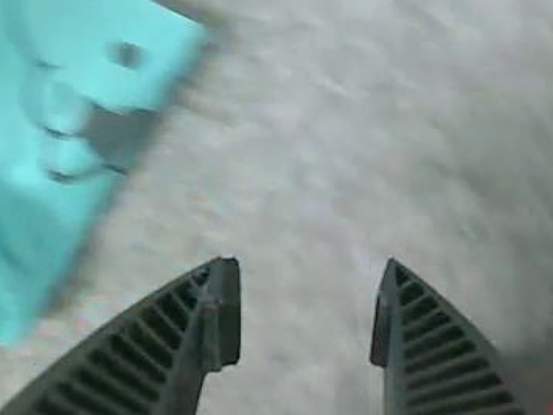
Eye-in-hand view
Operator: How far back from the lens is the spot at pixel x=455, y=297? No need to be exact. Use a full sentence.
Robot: The spot at pixel x=455, y=297 appears at a camera distance of 30 centimetres.
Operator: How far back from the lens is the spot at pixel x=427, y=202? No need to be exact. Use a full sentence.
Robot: The spot at pixel x=427, y=202 appears at a camera distance of 30 centimetres.
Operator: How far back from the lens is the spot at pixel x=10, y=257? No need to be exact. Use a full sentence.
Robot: The spot at pixel x=10, y=257 appears at a camera distance of 26 centimetres.
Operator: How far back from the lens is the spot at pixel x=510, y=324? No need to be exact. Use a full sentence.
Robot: The spot at pixel x=510, y=324 appears at a camera distance of 30 centimetres.
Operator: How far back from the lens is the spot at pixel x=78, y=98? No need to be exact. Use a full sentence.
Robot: The spot at pixel x=78, y=98 appears at a camera distance of 26 centimetres.
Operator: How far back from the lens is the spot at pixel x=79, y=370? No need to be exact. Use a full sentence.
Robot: The spot at pixel x=79, y=370 appears at a camera distance of 10 centimetres.
